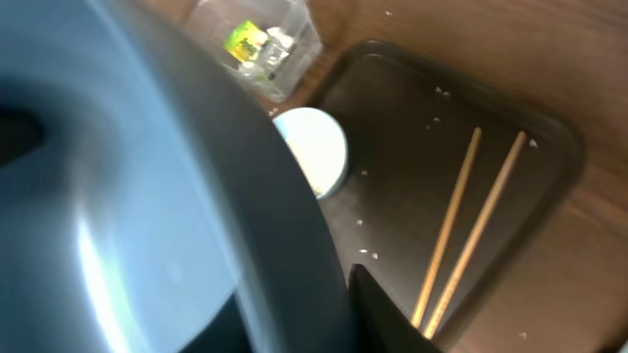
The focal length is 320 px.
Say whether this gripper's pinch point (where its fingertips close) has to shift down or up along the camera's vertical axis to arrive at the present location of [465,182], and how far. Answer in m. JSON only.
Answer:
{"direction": "up", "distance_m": 0.026}

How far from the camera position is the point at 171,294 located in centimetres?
14.5

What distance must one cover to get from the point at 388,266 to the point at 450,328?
0.275 ft

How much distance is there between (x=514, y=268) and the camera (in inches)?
12.24

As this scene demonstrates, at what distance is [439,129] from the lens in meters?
0.37

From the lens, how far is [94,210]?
0.15 m

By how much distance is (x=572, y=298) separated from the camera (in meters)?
0.29

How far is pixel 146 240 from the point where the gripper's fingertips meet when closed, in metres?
0.09

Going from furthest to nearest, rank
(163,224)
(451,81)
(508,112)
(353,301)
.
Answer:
(451,81) > (508,112) > (163,224) > (353,301)

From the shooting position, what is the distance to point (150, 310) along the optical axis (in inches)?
5.96

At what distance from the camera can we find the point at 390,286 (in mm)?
345

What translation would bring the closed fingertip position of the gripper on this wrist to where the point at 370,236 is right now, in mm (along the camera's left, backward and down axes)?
(-68, -271, 36)

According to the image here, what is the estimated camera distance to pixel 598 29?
0.34 m

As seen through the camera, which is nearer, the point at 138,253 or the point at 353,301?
the point at 353,301

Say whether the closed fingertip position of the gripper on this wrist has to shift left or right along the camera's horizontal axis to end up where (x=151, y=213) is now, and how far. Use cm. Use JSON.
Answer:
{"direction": "left", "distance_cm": 7.1}

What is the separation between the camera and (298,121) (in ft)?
1.27

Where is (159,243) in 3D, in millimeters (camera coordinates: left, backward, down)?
(69, -143, 31)

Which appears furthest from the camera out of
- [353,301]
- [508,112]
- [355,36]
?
[355,36]

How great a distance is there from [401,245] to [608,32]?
31.0 cm

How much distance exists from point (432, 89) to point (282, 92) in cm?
19.3

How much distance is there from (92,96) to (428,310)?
334mm

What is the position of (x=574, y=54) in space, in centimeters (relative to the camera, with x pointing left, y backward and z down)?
(-28.2, -33.7, -12.9)

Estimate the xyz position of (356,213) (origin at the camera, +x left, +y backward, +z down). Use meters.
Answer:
(-0.054, -0.378, 0.045)

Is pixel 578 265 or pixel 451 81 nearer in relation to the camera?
pixel 578 265

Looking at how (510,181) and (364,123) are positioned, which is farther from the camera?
(364,123)

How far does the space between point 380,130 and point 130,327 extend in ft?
1.05

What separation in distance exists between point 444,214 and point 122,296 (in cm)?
30.2
